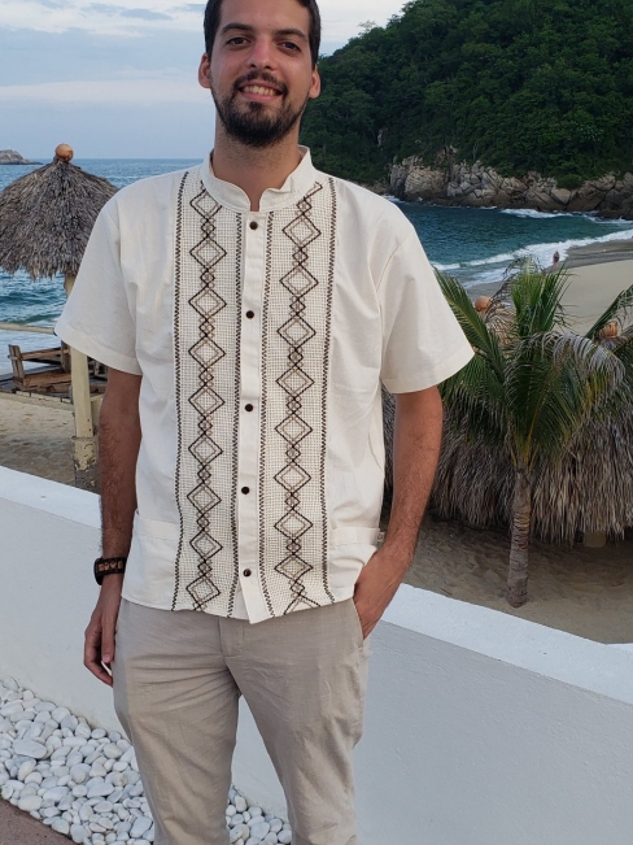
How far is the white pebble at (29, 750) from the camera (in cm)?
252.7
